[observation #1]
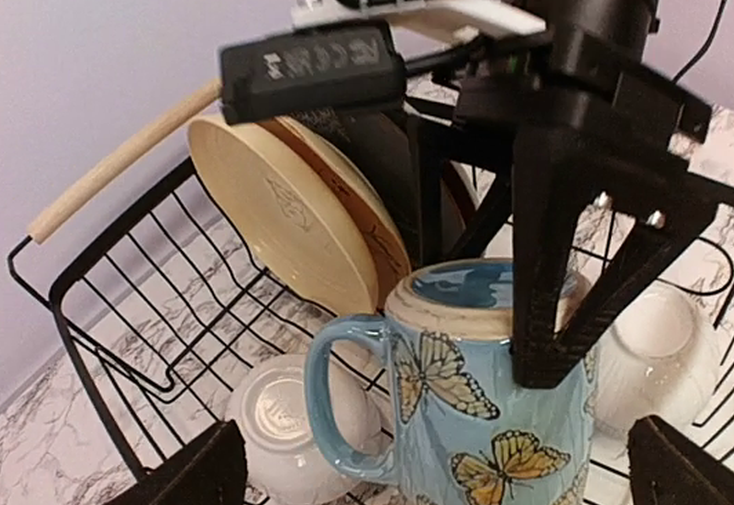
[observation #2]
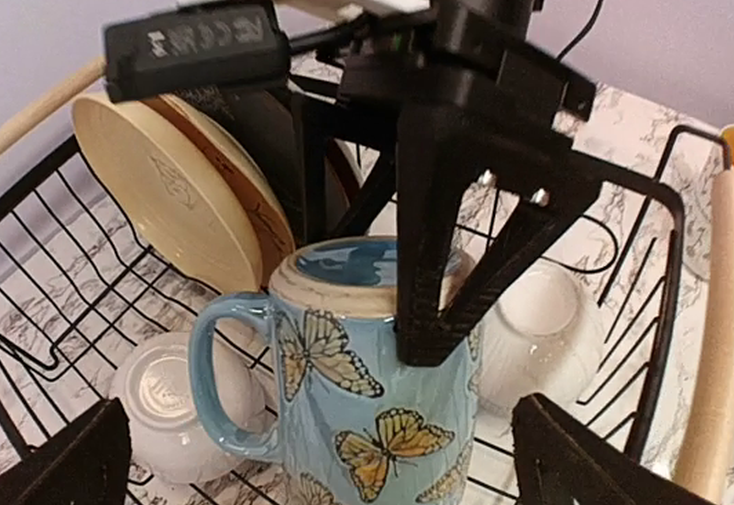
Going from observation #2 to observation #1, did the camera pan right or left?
left
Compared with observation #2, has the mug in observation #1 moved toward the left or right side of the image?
right
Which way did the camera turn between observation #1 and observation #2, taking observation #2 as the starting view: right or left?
left
